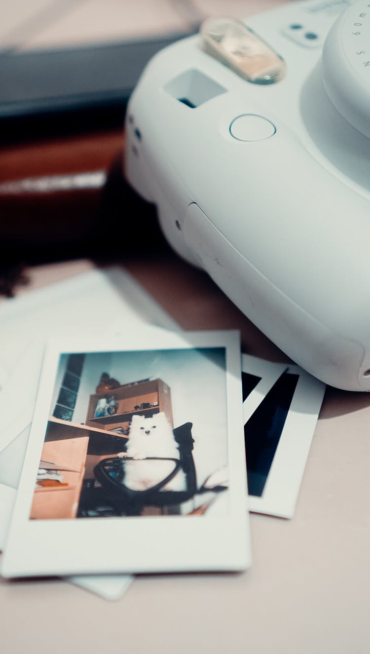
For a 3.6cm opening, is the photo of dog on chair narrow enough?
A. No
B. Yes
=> A
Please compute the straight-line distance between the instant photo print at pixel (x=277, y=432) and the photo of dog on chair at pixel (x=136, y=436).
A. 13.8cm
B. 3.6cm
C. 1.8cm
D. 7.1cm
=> B
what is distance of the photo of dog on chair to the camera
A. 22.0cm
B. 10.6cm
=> A
